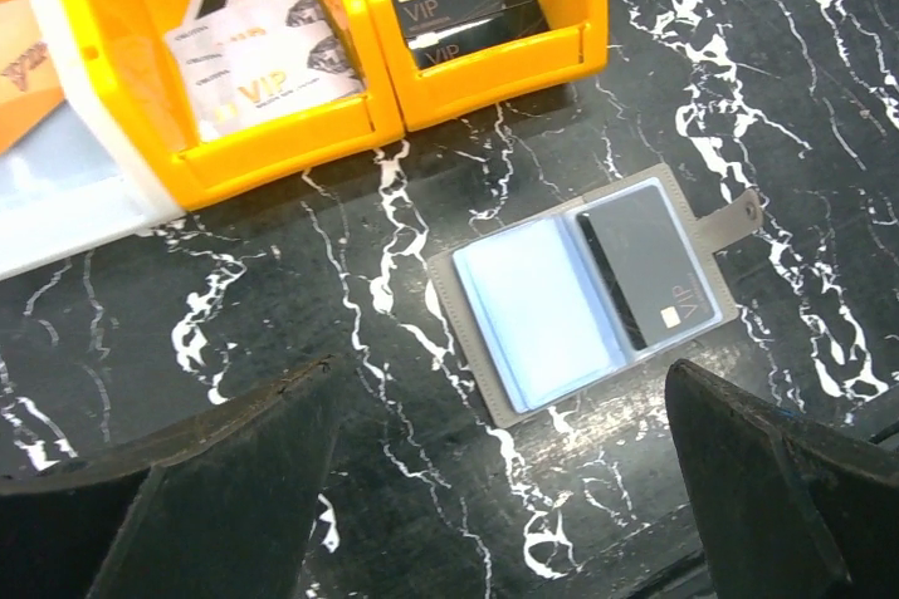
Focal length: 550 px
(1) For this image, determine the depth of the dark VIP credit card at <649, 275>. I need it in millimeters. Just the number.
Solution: 314
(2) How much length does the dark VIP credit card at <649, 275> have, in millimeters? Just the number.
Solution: 87
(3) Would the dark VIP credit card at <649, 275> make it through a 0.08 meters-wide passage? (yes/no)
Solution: Yes.
